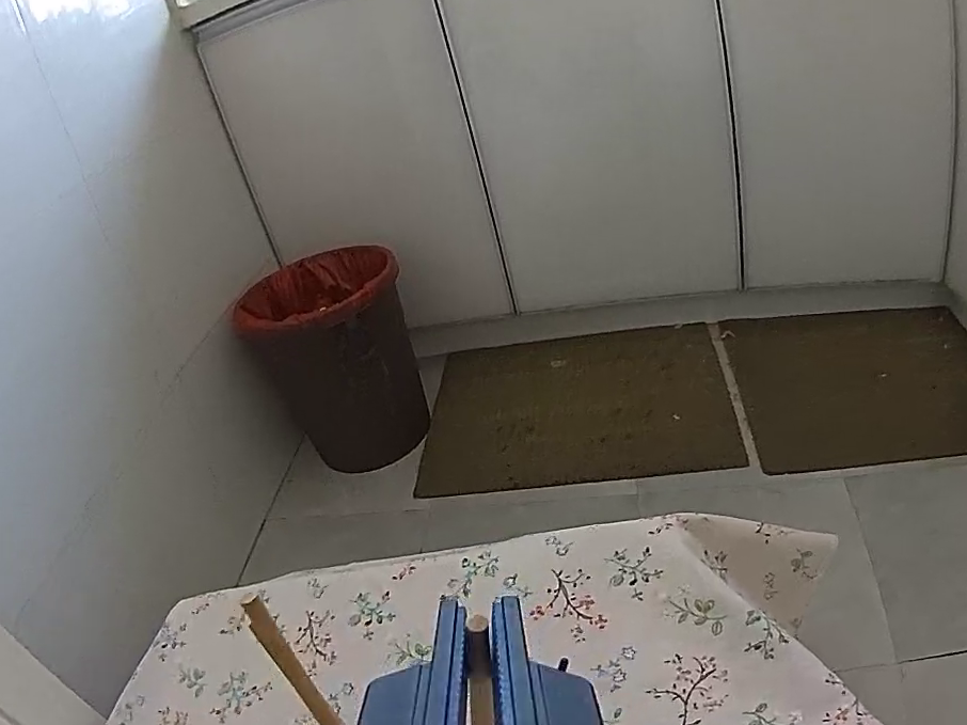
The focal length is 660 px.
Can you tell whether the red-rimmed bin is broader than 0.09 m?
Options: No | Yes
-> Yes
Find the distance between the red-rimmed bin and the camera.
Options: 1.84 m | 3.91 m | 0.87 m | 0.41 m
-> 0.87 m
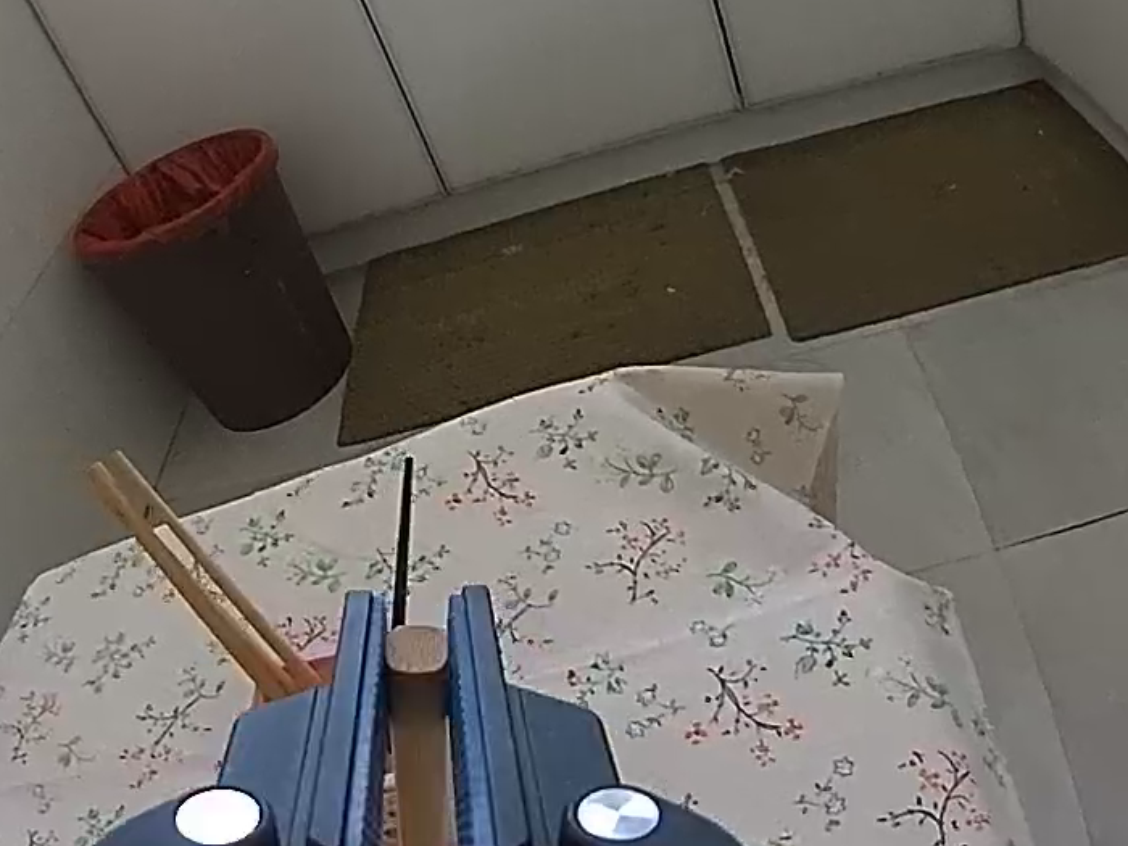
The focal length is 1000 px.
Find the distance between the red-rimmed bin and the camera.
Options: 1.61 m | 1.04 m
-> 1.04 m
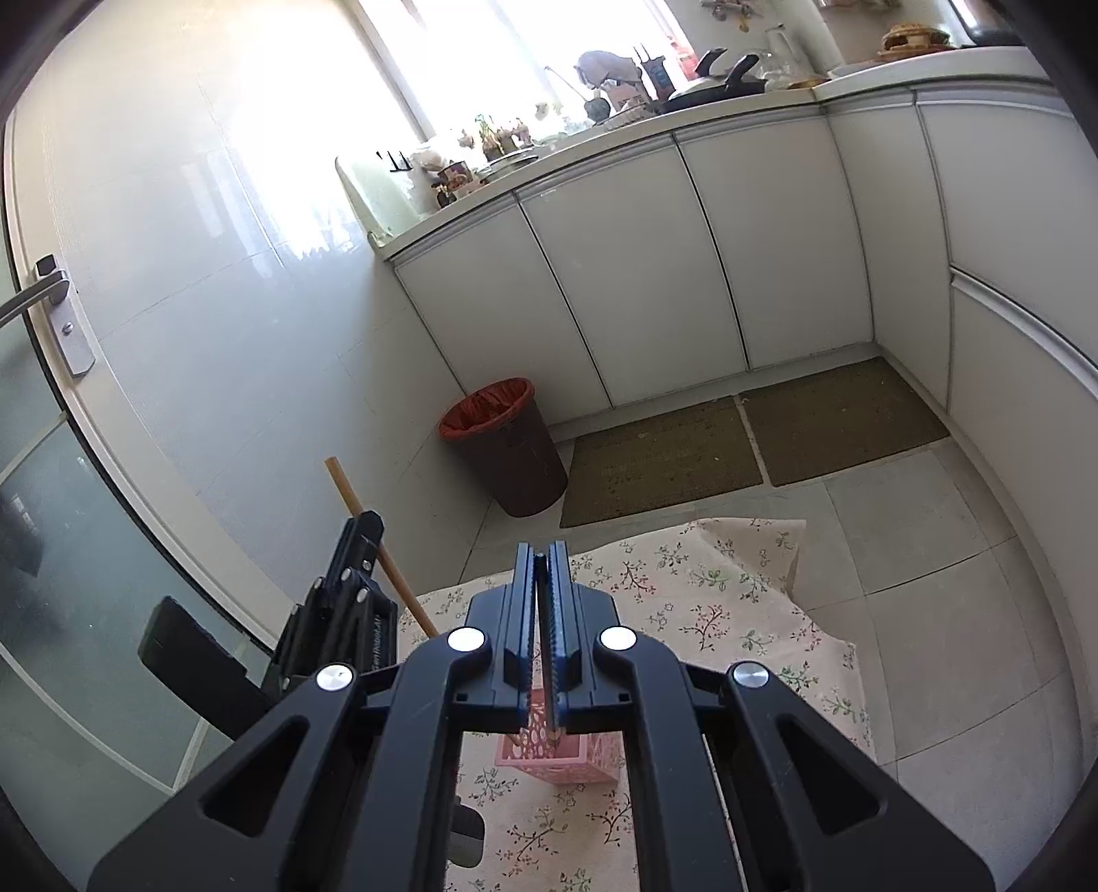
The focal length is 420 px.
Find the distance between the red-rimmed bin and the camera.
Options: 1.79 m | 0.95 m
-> 0.95 m
